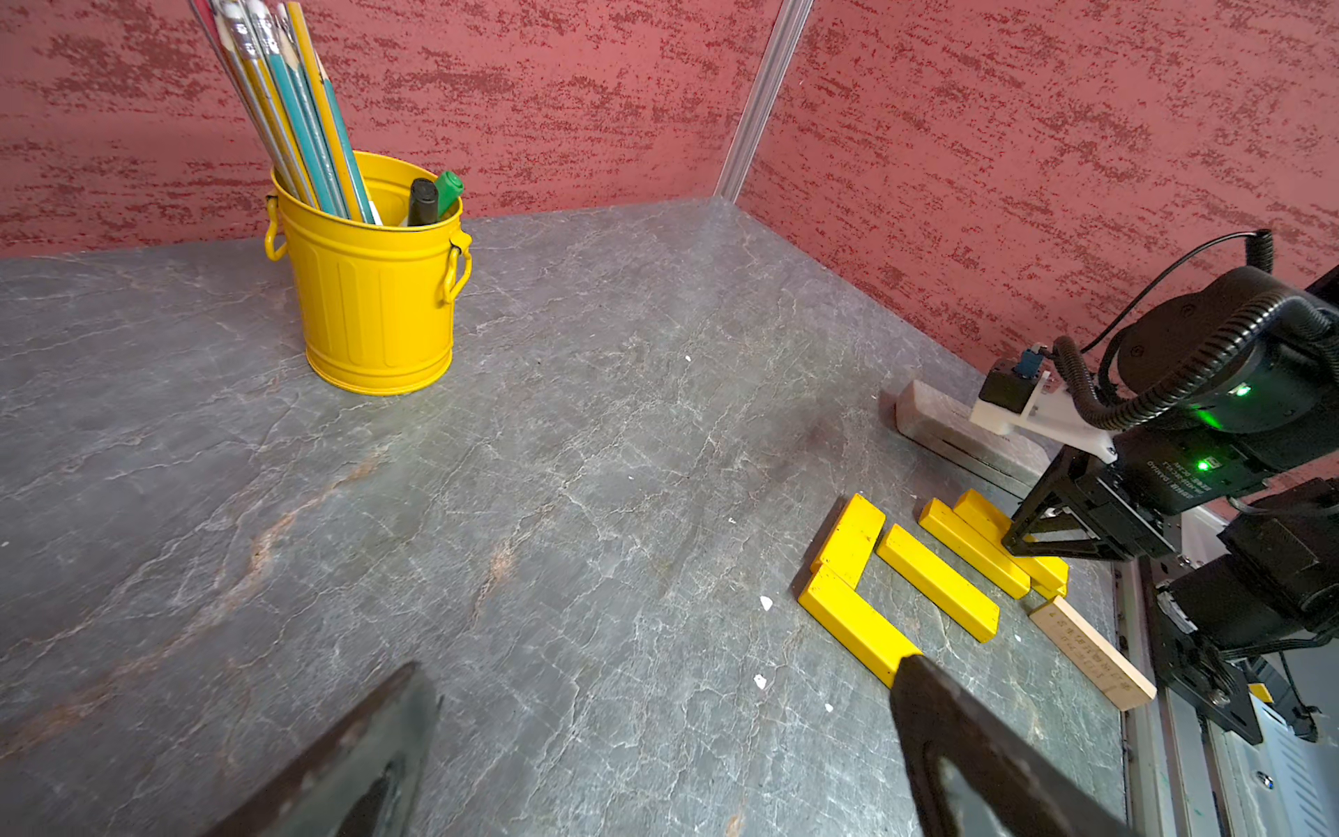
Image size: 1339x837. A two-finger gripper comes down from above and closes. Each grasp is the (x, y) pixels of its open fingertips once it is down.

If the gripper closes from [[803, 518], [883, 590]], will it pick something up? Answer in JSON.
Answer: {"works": true}

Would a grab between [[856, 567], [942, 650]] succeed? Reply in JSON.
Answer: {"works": false, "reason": "finger_hits_object"}

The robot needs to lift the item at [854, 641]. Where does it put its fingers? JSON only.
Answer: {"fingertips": [[811, 532], [870, 582]]}

